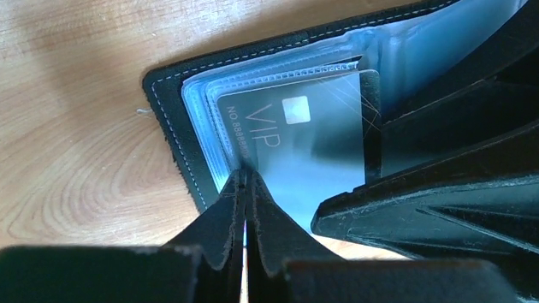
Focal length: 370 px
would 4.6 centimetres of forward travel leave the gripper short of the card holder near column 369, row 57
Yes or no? no
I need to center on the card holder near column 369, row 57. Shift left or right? right
